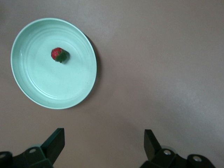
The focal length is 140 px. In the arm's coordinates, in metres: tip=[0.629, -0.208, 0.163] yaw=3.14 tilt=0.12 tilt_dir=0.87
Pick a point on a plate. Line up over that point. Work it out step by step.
Plate: at (52, 82)
Where the gripper would land: (113, 99)
Offset right in the picture ≈ -0.147 m
Offset up in the picture ≈ 0.043 m
Picture right, in the arm's axes = (cos(yaw), sin(yaw)) = (cos(3.14), sin(3.14)) = (-1.000, 0.002)
Picture up, in the arm's axes = (-sin(yaw), cos(yaw)) = (-0.002, -1.000)
Move = offset right × picture right + offset up × picture up = -0.147 × (-1.000, 0.002) + 0.043 × (-0.002, -1.000) = (0.147, -0.043) m
Target = tip + move = (0.629, -0.208) + (0.147, -0.043) = (0.776, -0.251) m
Distance to move = √(0.147² + (-0.043)²) = 0.153 m
Lined up already (within 0.02 m)? 0.153 ≥ 0.02, so no
